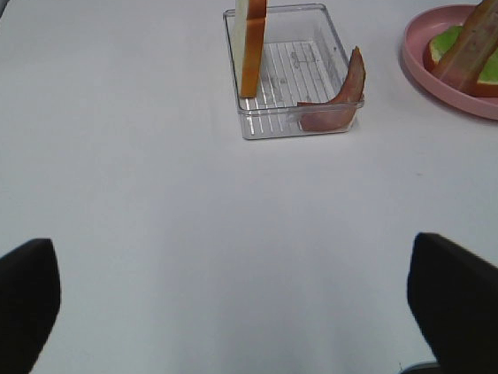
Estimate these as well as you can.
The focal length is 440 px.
What's the sideways correction so the jaws line up with the bread slice at (246,40)?
right by 0.019 m
How much approach distance remains between the fingertips and the bread slice at (246,40)?
Options: 0.377 m | 0.176 m
0.377 m
From the gripper's perspective, how far above or below its aim is the bread slice at (246,40)?
up by 0.018 m
